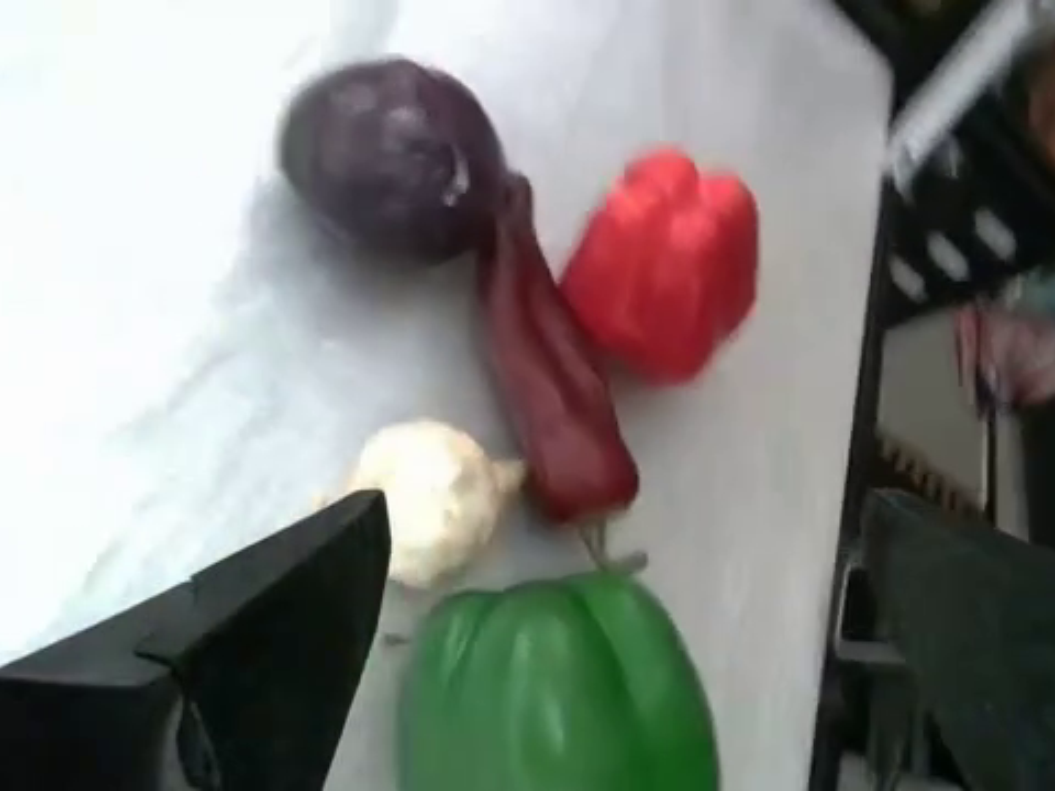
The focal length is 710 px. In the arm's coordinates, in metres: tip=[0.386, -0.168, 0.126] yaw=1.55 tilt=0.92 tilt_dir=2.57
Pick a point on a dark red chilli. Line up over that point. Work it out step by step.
Dark red chilli: at (548, 374)
Spot straight below the gripper: (348, 608)
Error right in the picture ≈ 0.045 m
Error up in the picture ≈ 0.072 m
Picture right, in the arm's axes = (cos(yaw), sin(yaw)) = (cos(1.55), sin(1.55)) = (0.021, 1.000)
Picture up, in the arm's axes = (-sin(yaw), cos(yaw)) = (-1.000, 0.021)
Move = error right * picture right + error up * picture up = 0.045 * (0.021, 1.000) + 0.072 * (-1.000, 0.021) = (-0.071, 0.047) m
Goal = tip + move = (0.386, -0.168) + (-0.071, 0.047) = (0.315, -0.121) m
Distance to move = sqrt((-0.071)^2 + 0.047^2) = 0.085 m
Lined up to begin with (within 0.02 m)? 0.085 >= 0.02, so no
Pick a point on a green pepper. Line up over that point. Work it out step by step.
Green pepper: at (554, 693)
Spot straight below the gripper: (348, 608)
Error right in the picture ≈ 0.025 m
Error up in the picture ≈ -0.023 m
Picture right, in the arm's axes = (cos(yaw), sin(yaw)) = (cos(1.55), sin(1.55)) = (0.021, 1.000)
Picture up, in the arm's axes = (-sin(yaw), cos(yaw)) = (-1.000, 0.021)
Move = error right * picture right + error up * picture up = 0.025 * (0.021, 1.000) + (-0.023) * (-1.000, 0.021) = (0.024, 0.025) m
Goal = tip + move = (0.386, -0.168) + (0.024, 0.025) = (0.410, -0.143) m
Distance to move = sqrt(0.024^2 + 0.025^2) = 0.035 m
Lined up to begin with (within 0.02 m)? 0.035 >= 0.02, so no
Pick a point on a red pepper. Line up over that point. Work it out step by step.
Red pepper: at (664, 260)
Spot straight below the gripper: (348, 608)
Error right in the picture ≈ 0.065 m
Error up in the picture ≈ 0.104 m
Picture right, in the arm's axes = (cos(yaw), sin(yaw)) = (cos(1.55), sin(1.55)) = (0.021, 1.000)
Picture up, in the arm's axes = (-sin(yaw), cos(yaw)) = (-1.000, 0.021)
Move = error right * picture right + error up * picture up = 0.065 * (0.021, 1.000) + 0.104 * (-1.000, 0.021) = (-0.103, 0.067) m
Goal = tip + move = (0.386, -0.168) + (-0.103, 0.067) = (0.283, -0.101) m
Distance to move = sqrt((-0.103)^2 + 0.067^2) = 0.123 m
Lined up to begin with (within 0.02 m)? 0.123 >= 0.02, so no
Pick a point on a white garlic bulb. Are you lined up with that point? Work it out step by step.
White garlic bulb: at (427, 493)
Spot straight below the gripper: (348, 608)
Error right in the picture ≈ 0.003 m
Error up in the picture ≈ 0.025 m
Picture right, in the arm's axes = (cos(yaw), sin(yaw)) = (cos(1.55), sin(1.55)) = (0.021, 1.000)
Picture up, in the arm's axes = (-sin(yaw), cos(yaw)) = (-1.000, 0.021)
Move = error right * picture right + error up * picture up = 0.003 * (0.021, 1.000) + 0.025 * (-1.000, 0.021) = (-0.025, 0.004) m
Goal = tip + move = (0.386, -0.168) + (-0.025, 0.004) = (0.361, -0.164) m
Distance to move = sqrt((-0.025)^2 + 0.004^2) = 0.025 m
Lined up (within 0.02 m)? 0.025 >= 0.02, so no
